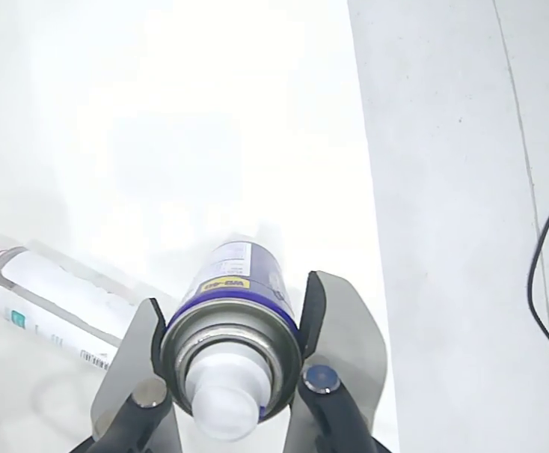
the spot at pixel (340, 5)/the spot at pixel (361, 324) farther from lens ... spot at pixel (340, 5)
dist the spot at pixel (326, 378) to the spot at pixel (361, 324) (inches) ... 1
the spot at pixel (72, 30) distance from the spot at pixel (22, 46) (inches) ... 1
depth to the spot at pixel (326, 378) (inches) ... 3
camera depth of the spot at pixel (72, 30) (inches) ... 8
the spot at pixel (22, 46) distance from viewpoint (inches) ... 8
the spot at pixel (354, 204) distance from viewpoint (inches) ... 8
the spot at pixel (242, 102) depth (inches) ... 8
